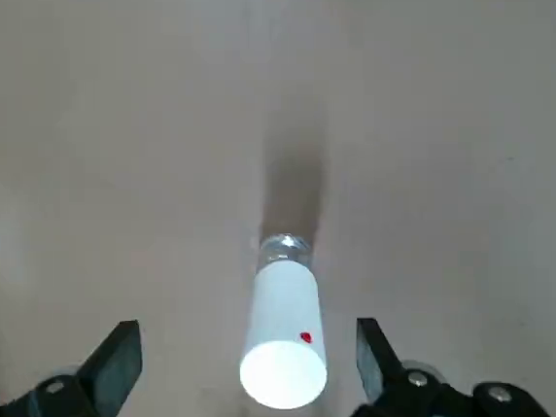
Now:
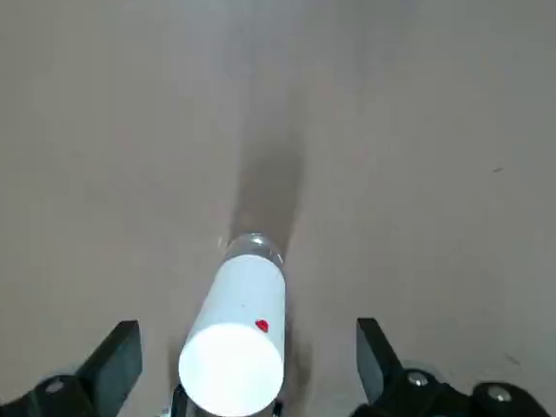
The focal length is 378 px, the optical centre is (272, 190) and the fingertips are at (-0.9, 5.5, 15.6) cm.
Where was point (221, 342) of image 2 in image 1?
[272, 357]
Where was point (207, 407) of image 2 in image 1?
[263, 405]
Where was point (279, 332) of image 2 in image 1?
[320, 341]
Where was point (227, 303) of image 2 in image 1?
[272, 320]
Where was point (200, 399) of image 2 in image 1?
[257, 400]
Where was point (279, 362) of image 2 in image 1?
[322, 368]
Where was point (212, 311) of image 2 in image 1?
[260, 328]
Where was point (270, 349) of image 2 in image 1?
[314, 358]
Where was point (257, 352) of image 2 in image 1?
[303, 362]
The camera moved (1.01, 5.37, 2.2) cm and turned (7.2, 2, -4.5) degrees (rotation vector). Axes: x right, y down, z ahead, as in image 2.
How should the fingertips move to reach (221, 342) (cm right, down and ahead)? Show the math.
Match in image 1: (272, 357)
Lens distortion: small
Without the rotation = (272, 357) rotated by (-7.2, -2, 4.5) degrees = (242, 417)
Parallax in y = 417 - 342 = 75 px
Pixels from centre = 417 - 190 = 227 px
Depth = (focal length * move down - pixels from centre * move ahead) / parallax = (378 * 5.37 - 227 * 2.2) / 75 = (2029.86 - 499.4) / 75 = 1530.46 / 75 = 20.4 cm
Right of the camera = (x - centre x) * depth / focal length = (221 - 272) * 20.4 / 378 = -2.8 cm
Down from the camera = (y - centre y) * depth / focal length = (342 - 190) * 20.4 / 378 = 8.2 cm
Offset = (right, down, depth) - fingertips = (-2.8, 8.2, 20.4) - (-0.9, 5.5, 15.6) = (-1.9, 2.7, 4.8) cm
Would the fingertips close on that exact spot? no
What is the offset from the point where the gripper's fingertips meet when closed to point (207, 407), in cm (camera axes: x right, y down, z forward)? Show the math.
Match in image 1: (263, 405)
Lens distortion: small
Without the rotation = (263, 405) rotated by (-7.2, -2, 4.5) degrees = (228, 472)
Parallax in y = 472 - 407 = 65 px
Pixels from centre = 472 - 190 = 282 px
Depth = (focal length * move down - pixels from centre * move ahead) / parallax = (378 * 5.37 - 282 * 2.2) / 65 = (2029.86 - 620.4) / 65 = 1409.46 / 65 = 21.7 cm
Right of the camera ≈ -3.8 cm
Down from the camera ≈ 12.6 cm
Offset = (right, down, depth) - fingertips = (-3.8, 12.6, 21.7) - (-0.9, 5.5, 15.6) = (-2.9, 7.1, 6.1) cm
Would the fingertips close on that exact spot? no
